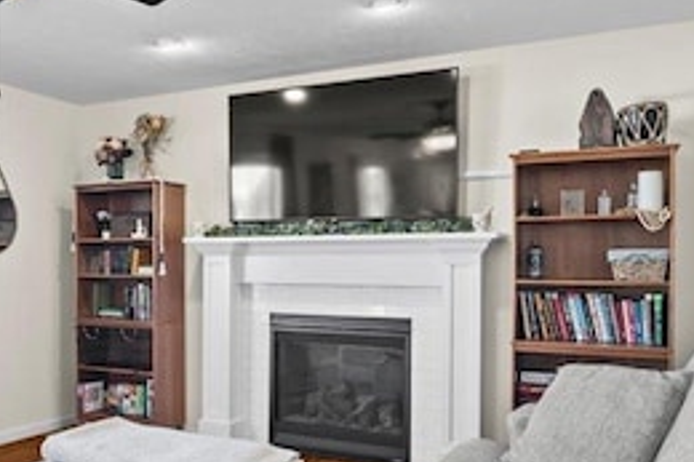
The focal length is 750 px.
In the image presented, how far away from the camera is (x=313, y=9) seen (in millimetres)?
3730

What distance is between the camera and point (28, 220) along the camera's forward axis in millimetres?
4929

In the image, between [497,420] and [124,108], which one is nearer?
[497,420]

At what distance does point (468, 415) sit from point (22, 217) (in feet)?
10.3

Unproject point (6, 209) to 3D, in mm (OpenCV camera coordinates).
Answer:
(-2224, -146, 4601)

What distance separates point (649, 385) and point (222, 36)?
8.63ft

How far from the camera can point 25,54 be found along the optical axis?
4.12 m

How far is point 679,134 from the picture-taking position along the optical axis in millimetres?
4316

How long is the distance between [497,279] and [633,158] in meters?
0.92

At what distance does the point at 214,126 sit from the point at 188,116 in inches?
9.2

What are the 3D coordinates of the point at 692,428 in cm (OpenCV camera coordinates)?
(79, 48, 198)

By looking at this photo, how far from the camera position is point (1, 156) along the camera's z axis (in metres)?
4.67

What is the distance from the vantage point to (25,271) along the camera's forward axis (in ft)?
16.0

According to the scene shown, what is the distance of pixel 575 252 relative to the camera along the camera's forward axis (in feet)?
14.3

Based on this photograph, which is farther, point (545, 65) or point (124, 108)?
point (124, 108)

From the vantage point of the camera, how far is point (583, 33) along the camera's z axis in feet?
14.5

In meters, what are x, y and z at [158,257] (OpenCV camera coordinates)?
(-1.27, 0.18, 4.87)

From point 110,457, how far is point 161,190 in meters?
2.90

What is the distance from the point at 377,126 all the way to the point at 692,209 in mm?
1657

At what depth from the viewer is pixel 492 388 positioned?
449 centimetres
